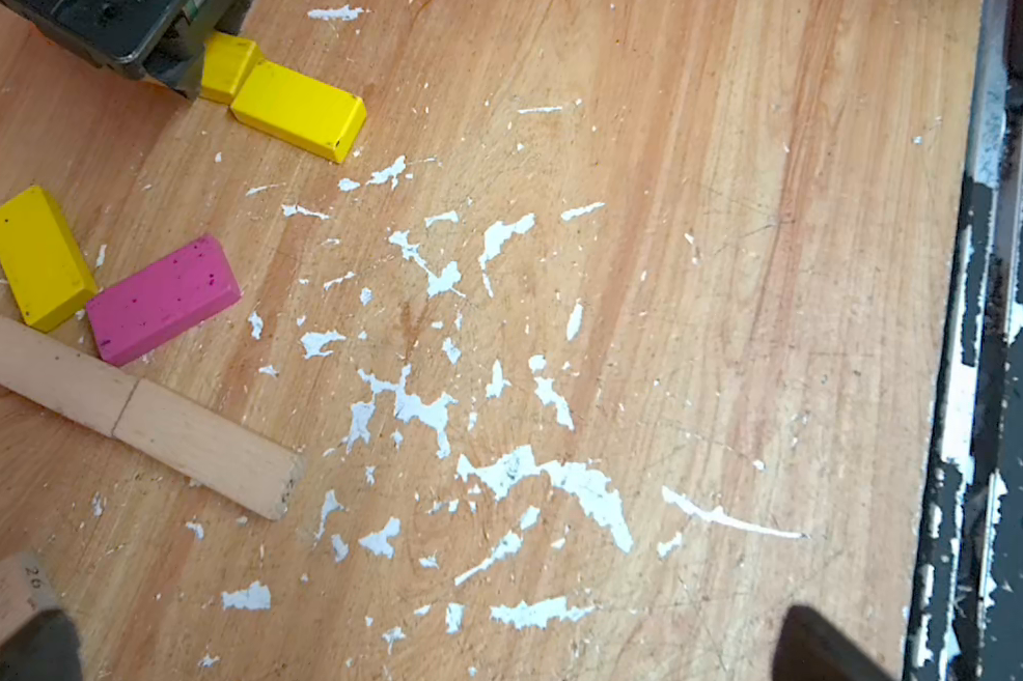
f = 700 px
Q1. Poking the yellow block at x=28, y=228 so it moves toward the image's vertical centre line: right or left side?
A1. left

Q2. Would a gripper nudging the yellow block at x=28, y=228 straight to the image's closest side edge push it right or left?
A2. left

